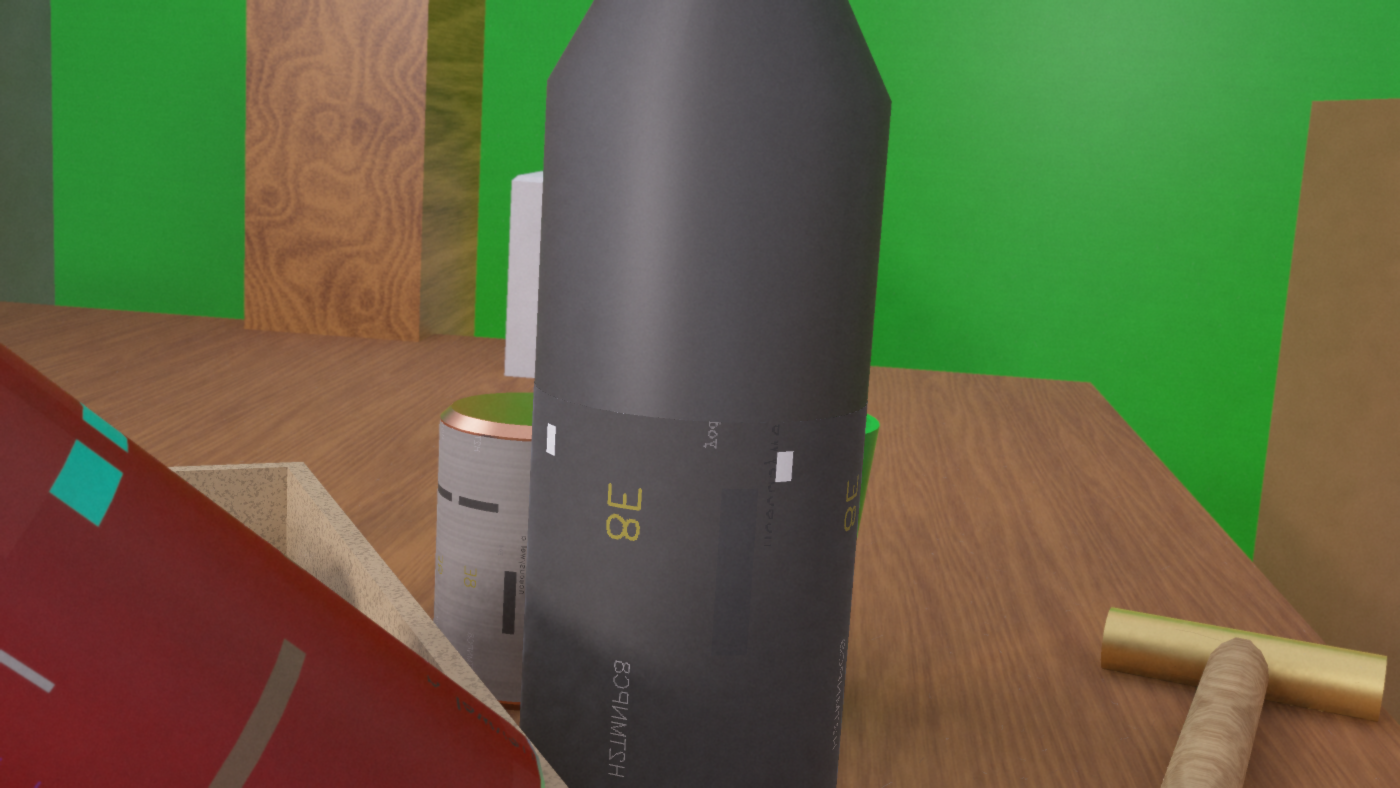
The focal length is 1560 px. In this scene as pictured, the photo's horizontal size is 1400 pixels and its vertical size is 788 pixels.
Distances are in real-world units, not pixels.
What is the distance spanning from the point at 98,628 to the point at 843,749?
41.4 cm

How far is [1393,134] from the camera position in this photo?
3.862 ft

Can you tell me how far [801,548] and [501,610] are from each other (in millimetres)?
222

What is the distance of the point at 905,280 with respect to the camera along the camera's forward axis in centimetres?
257.0

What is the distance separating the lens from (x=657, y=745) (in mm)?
386

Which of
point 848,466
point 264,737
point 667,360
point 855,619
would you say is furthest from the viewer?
point 855,619

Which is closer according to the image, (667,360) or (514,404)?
(667,360)

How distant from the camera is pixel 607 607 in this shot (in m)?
0.384

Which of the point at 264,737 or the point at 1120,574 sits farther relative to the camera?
the point at 1120,574

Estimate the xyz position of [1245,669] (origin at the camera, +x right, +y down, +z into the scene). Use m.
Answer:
(0.214, 0.108, 0.612)

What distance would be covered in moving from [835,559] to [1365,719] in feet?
1.134

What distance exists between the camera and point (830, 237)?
373 millimetres

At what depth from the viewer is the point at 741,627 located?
0.382m

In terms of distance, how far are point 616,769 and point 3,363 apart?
0.728ft

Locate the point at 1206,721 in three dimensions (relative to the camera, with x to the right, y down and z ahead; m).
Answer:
(0.179, 0.116, 0.553)

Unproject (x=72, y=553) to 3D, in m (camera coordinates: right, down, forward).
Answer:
(-0.077, 0.020, 0.192)

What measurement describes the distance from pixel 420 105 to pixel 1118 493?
727mm

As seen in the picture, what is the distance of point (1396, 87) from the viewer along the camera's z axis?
2.278 m

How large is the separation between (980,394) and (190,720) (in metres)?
1.185

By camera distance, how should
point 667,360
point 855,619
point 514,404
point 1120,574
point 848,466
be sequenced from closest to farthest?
point 667,360, point 848,466, point 514,404, point 855,619, point 1120,574

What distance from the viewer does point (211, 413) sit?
1.078 m

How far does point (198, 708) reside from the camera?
7.79 inches

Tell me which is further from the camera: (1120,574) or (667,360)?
(1120,574)
